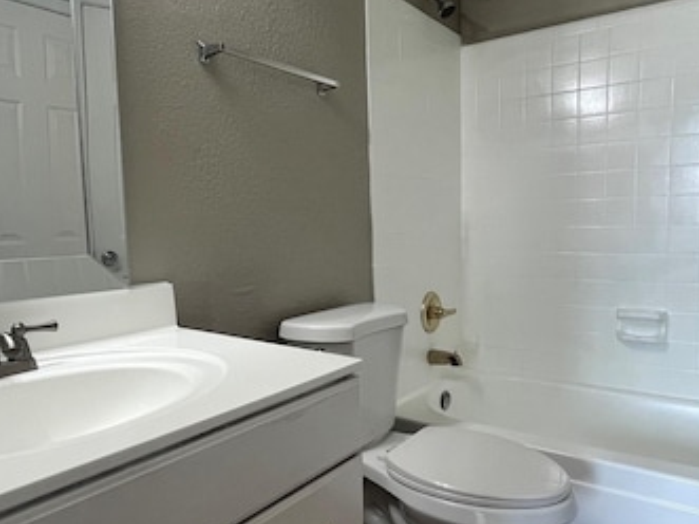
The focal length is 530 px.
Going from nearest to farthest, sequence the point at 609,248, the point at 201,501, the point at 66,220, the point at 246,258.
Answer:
the point at 201,501 → the point at 66,220 → the point at 246,258 → the point at 609,248

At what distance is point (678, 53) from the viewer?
1989 mm

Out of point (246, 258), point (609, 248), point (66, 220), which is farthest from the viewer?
point (609, 248)

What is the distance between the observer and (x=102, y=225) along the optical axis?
3.66 feet

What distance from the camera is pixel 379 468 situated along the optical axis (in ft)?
4.67

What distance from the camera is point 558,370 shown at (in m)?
2.28

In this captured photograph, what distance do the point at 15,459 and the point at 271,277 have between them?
100 cm

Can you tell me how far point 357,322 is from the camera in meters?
1.44

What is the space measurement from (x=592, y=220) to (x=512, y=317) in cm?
53

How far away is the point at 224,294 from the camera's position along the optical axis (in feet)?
4.55

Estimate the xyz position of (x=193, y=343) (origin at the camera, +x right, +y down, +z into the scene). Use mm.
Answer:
(-309, 164, 1060)

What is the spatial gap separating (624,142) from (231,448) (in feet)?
6.58

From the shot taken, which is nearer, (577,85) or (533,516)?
(533,516)

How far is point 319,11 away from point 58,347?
1.24m

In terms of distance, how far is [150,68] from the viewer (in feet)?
3.98

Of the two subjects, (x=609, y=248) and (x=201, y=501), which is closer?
(x=201, y=501)

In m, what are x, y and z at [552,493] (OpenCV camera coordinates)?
(0.48, 0.54, 1.22)

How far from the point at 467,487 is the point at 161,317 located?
31.9 inches

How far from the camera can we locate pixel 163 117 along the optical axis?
48.7 inches

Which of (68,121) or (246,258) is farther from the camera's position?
(246,258)

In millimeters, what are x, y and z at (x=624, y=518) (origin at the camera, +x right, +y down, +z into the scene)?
(784, 734, 1487)

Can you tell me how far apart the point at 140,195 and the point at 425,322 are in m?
1.33

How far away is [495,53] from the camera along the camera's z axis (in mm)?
2367
